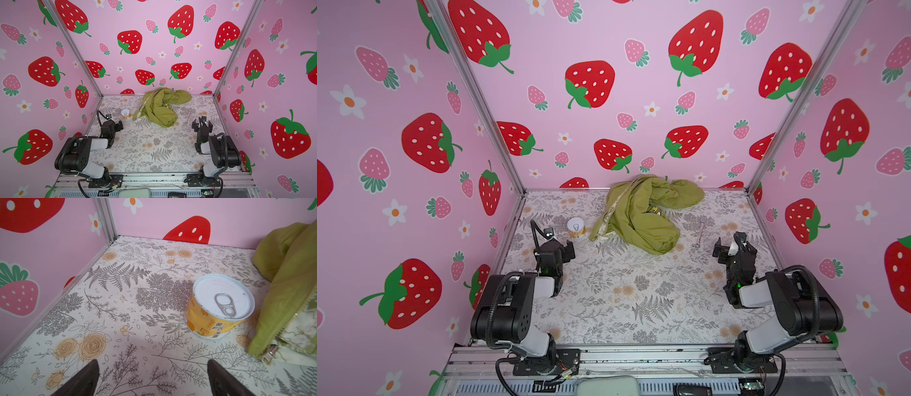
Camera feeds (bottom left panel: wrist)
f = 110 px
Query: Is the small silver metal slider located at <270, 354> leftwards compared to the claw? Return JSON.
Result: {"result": false}
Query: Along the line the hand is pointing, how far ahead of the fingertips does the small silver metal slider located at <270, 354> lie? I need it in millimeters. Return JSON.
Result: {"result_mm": 40}
